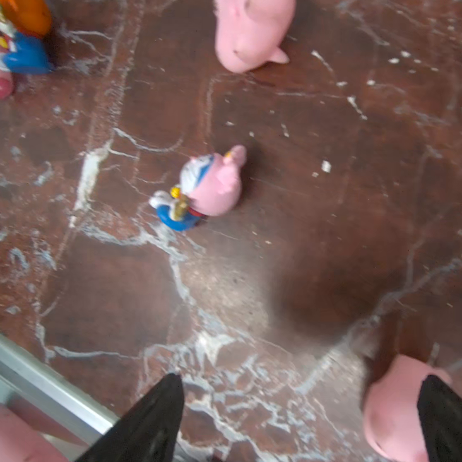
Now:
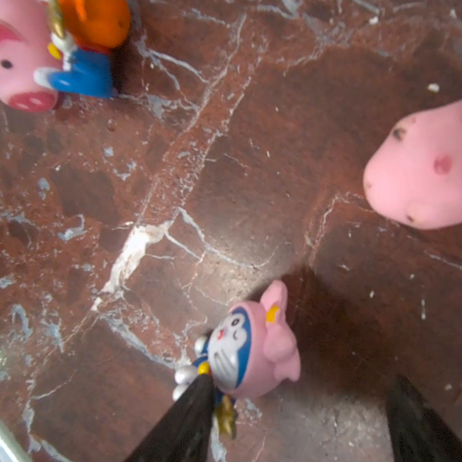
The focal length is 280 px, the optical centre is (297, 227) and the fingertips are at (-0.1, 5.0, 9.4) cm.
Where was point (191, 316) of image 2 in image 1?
[140, 200]
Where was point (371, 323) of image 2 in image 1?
[256, 152]
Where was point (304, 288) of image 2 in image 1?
[209, 148]
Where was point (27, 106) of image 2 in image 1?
out of view
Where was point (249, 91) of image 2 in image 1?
[140, 34]
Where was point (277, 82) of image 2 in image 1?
[156, 22]
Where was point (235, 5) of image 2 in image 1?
out of view
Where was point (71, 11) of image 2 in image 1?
[7, 5]
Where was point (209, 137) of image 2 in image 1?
[122, 73]
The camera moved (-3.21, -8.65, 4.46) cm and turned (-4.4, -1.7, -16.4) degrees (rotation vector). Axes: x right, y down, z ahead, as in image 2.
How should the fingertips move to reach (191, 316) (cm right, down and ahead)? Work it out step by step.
Match in image 1: (140, 200)
Lens distortion: small
With the camera's turn undone = (140, 200) rotated by (4.4, 1.7, 16.4) degrees = (165, 137)
Disparity in y = 137 − 316 = -179 px
Pixels from centre = 137 − 227 = -90 px
Depth = (focal length × move down − pixels from centre × move ahead) ÷ disparity = (280 × (-8.65) − (-90) × 4.46) ÷ (-179) = (-2422 − (-401.4)) ÷ (-179) = -2020.6 ÷ (-179) = 11.3 cm
Right of the camera ≈ -4.3 cm
Down from the camera ≈ 3.4 cm
From the fingertips = (right, down, depth) − fingertips = (-4.3, 3.4, 11.3) − (-0.1, 5.0, 9.4) = (-4.2, -1.6, 1.9) cm
Between the fingers? no
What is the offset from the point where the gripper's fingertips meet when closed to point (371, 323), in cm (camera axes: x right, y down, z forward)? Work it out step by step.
Match in image 1: (256, 152)
Lens distortion: small
With the camera's turn undone = (256, 152) rotated by (4.4, 1.7, 16.4) degrees = (290, 121)
Disparity in y = 121 − 323 = -202 px
Pixels from centre = 121 − 227 = -106 px
Depth = (focal length × move down − pixels from centre × move ahead) ÷ disparity = (280 × (-8.65) − (-106) × 4.46) ÷ (-202) = (-2422 − (-472.76)) ÷ (-202) = -1949.24 ÷ (-202) = 9.6 cm
Right of the camera ≈ 2.6 cm
Down from the camera ≈ 3.1 cm
From the fingertips = (right, down, depth) − fingertips = (2.6, 3.1, 9.6) − (-0.1, 5.0, 9.4) = (2.7, -1.9, 0.2) cm
Between the fingers? maybe
